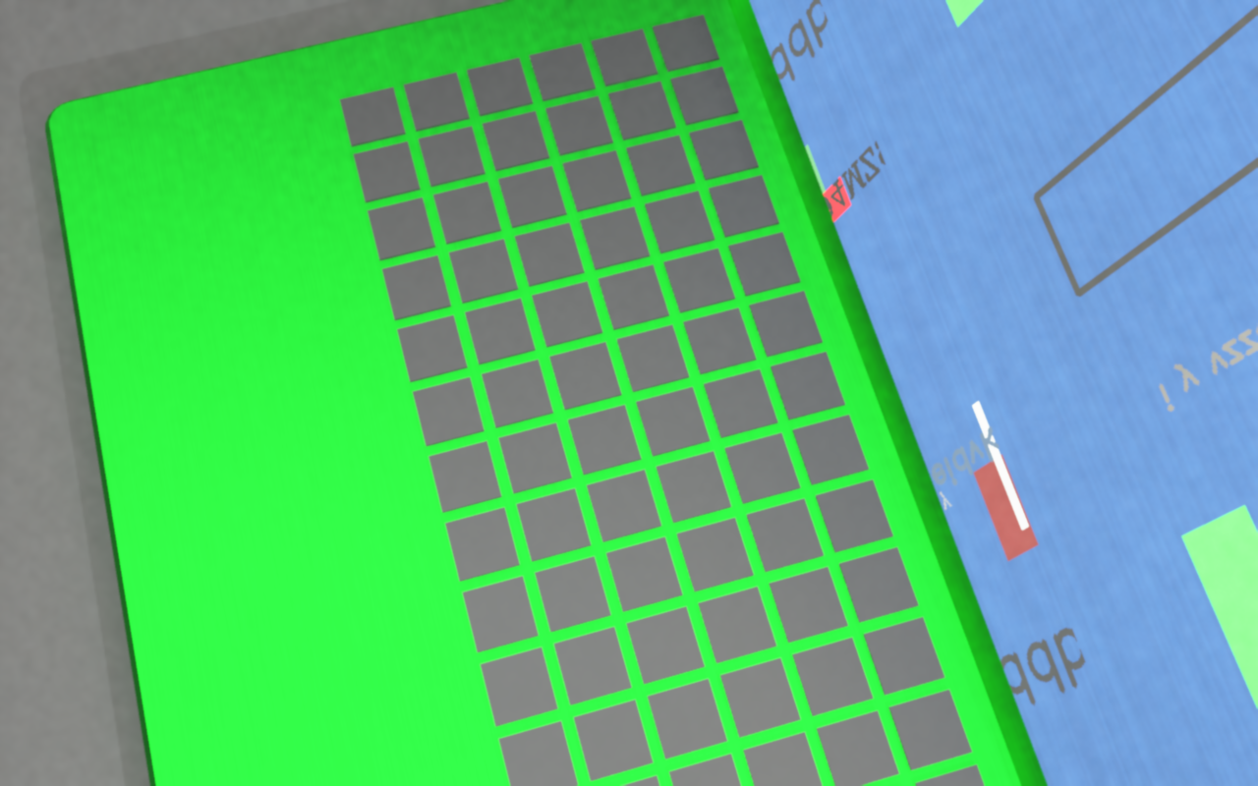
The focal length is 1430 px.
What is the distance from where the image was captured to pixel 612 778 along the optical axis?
0.348 meters

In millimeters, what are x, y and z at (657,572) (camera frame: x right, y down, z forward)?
(7, 46, 366)

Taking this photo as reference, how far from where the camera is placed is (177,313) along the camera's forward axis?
0.392 metres

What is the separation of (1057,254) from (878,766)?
130 millimetres

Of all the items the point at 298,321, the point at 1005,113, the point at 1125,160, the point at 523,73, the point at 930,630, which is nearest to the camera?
the point at 1125,160

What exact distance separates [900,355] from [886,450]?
2.6 centimetres

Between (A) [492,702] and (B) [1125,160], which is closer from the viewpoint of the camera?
(B) [1125,160]

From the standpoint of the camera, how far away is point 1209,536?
29.6cm

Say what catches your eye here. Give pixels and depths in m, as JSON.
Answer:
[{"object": "laptop", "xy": [686, 396], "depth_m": 0.384}]

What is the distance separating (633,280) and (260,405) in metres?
0.106

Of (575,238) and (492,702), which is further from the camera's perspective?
(575,238)

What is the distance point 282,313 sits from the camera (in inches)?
15.45

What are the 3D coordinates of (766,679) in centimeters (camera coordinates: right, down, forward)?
(3.4, 7.1, 35.6)

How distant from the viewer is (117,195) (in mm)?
405

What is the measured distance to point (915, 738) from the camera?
1.154ft

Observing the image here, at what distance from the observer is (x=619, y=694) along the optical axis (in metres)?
0.356

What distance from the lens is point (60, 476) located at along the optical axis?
38.7 centimetres

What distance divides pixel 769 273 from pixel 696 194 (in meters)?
0.032
